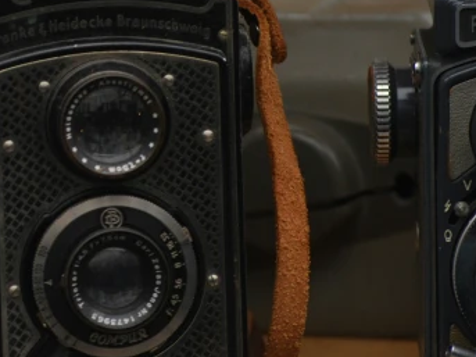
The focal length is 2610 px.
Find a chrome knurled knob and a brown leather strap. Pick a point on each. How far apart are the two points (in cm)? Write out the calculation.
Chrome knurled knob: at (382, 110), depth ≈ 70.5 cm
Brown leather strap: at (283, 195), depth ≈ 71.0 cm
Offset in the image plane ≈ 3.5 cm
Depth offset = 71.0 - 70.5 = 0.5 cm
Total distance = √(offset in the image plane² + depth offset²) = √(3.5² + 0.5²) = 3.5 cm
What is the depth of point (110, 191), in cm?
68.4
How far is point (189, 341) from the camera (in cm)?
69.3
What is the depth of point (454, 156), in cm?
69.0
